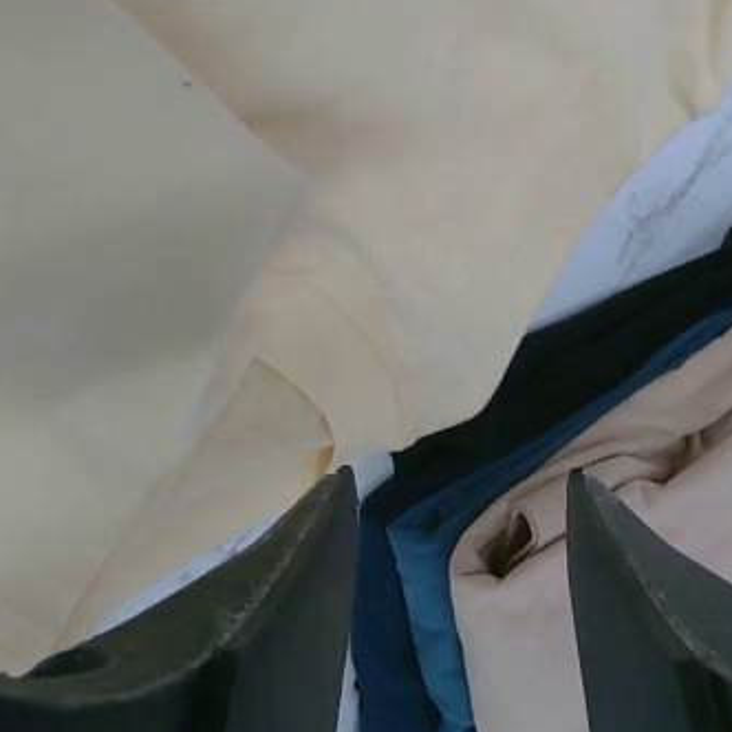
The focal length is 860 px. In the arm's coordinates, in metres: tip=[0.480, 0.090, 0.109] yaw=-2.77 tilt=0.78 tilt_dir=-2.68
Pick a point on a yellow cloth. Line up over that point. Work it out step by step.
Yellow cloth: pixel (461, 27)
Where the gripper would land: (173, 254)
Error right in the picture ≈ 0.090 m
Error up in the picture ≈ 0.024 m
Picture right, in the arm's axes = (cos(yaw), sin(yaw)) = (cos(-2.77), sin(-2.77)) = (-0.932, -0.363)
Picture up, in the arm's axes = (-sin(yaw), cos(yaw)) = (0.363, -0.932)
Move = error right × picture right + error up × picture up = 0.090 × (-0.932, -0.363) + 0.024 × (0.363, -0.932) = (-0.075, -0.055) m
Goal = tip + move = (0.480, 0.090) + (-0.075, -0.055) = (0.405, 0.035) m
Distance to move = √((-0.075)² + (-0.055)²) = 0.093 m
Lined up before moving (within 0.02 m)? 0.093 ≥ 0.02, so no
